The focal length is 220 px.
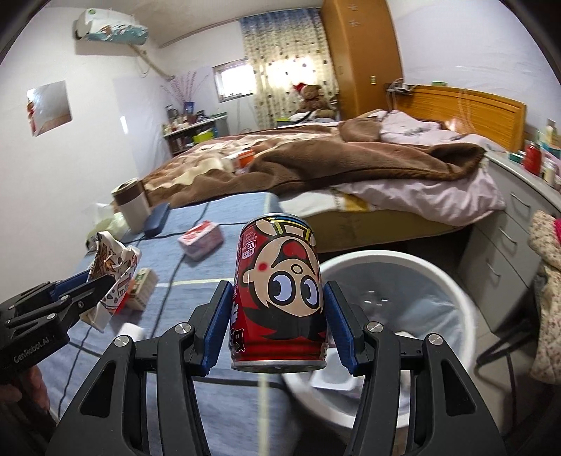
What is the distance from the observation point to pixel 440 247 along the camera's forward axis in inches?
34.70

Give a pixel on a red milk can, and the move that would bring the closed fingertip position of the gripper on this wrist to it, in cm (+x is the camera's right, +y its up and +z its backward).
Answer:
(279, 298), offset (0.1, 0.7, 3.5)

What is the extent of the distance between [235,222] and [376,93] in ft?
6.415

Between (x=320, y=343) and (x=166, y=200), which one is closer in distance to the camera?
(x=320, y=343)

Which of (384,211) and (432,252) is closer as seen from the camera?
(384,211)

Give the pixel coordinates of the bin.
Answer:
(456, 302)

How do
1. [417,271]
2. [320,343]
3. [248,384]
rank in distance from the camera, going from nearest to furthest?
[320,343] < [248,384] < [417,271]

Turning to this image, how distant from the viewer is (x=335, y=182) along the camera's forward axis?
0.692m

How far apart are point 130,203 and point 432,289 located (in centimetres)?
64.7

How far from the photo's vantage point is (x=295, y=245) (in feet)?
0.371

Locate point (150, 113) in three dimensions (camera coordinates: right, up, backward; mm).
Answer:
(-1423, 1368, -1905)

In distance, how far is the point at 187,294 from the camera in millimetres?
297

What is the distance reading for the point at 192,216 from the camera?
0.510 metres

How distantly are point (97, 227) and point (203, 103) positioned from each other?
254.9 centimetres

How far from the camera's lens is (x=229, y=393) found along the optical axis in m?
0.171

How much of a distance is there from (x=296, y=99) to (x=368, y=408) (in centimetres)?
281.5

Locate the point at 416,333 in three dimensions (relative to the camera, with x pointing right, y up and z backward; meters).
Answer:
(0.210, -0.148, -0.244)

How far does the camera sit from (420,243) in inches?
36.90

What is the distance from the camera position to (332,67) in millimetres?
1926
